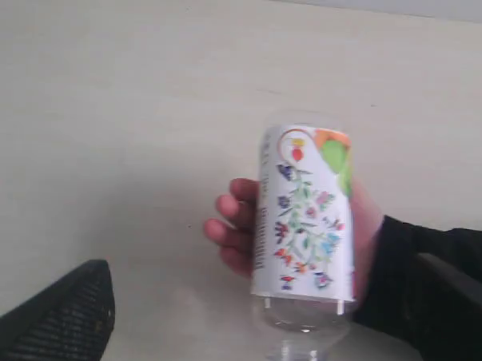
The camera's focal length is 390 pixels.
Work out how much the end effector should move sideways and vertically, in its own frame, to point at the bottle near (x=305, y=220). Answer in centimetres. 2.8 centimetres to the right / 2.6 centimetres down
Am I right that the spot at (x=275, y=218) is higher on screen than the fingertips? Yes
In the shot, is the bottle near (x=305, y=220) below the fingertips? No
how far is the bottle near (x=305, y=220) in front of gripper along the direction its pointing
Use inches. About 3.7 inches
